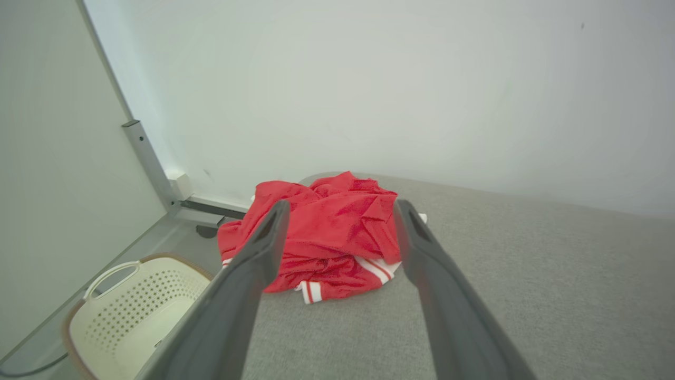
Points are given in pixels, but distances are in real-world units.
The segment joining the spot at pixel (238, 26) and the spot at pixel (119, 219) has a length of 0.62 meters.
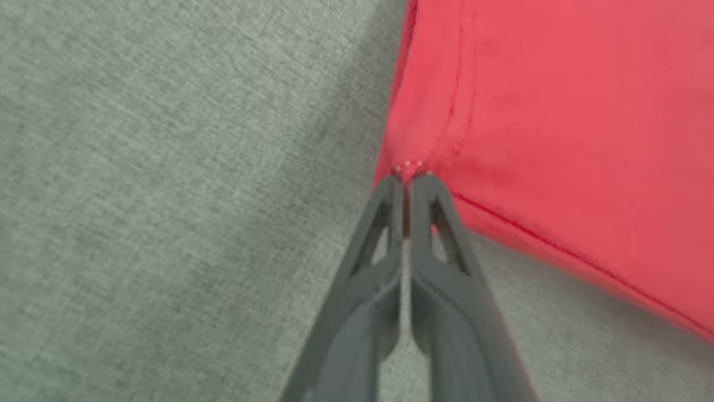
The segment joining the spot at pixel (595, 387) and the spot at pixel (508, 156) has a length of 0.08 meters.
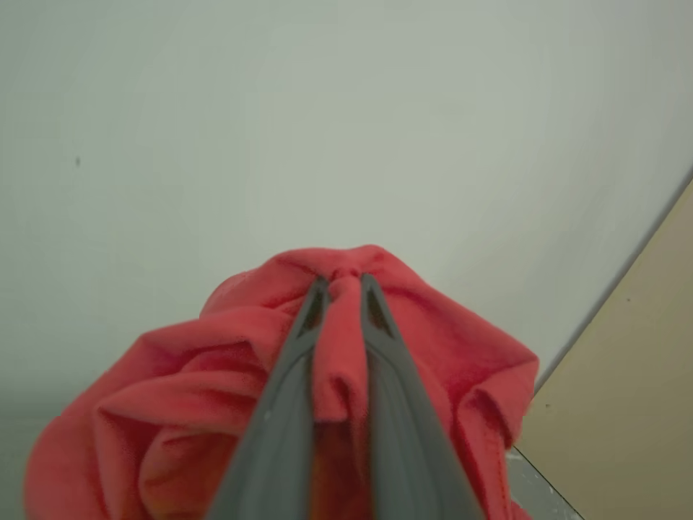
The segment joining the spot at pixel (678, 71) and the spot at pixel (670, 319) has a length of 0.50 meters.
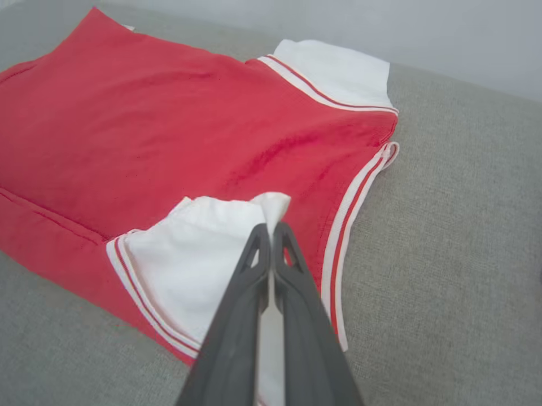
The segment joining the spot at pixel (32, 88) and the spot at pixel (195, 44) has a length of 0.19 meters.
